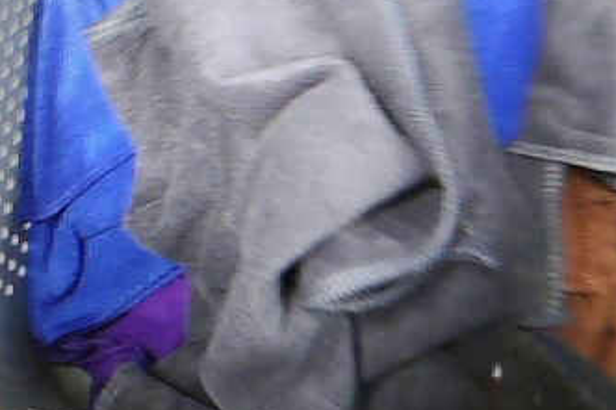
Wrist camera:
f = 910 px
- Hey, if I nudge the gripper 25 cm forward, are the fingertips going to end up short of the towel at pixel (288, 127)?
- Nope
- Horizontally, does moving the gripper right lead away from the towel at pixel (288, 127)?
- Nope
